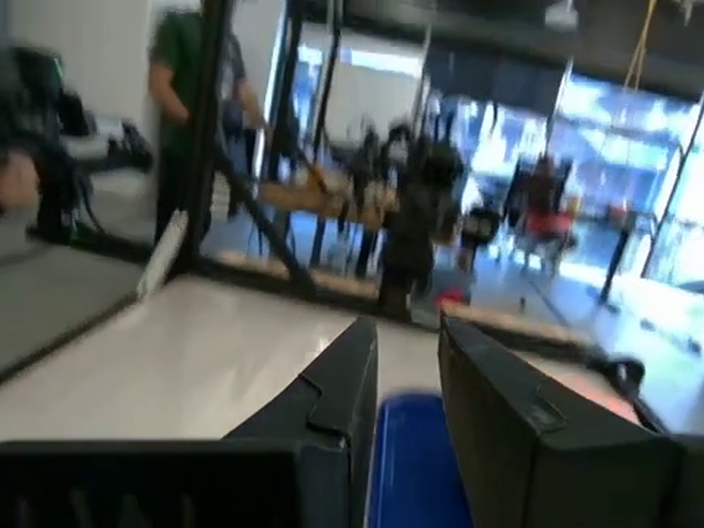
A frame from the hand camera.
- how about point (82,233), is it farther than 200 cm from the camera
Write 1 for yes and 0 for no.
- 0
- What's the range from the camera to point (549,82)?
- Approx. 418.6 cm.
- How far off is point (549,82) from point (82,233)?
- Approx. 430.2 cm.
- Point (588,200) and point (52,178): which one is nearer to the camera?
- Point (52,178).
- Point (685,187): how much farther than point (43,255)?
- Approx. 337.2 cm.
- From where this photo was taken, how far away is point (213,329)?
- Approx. 67.6 cm.
- Report the point-to-point distance between point (588,200) and point (52,178).
- Approx. 449.4 cm.
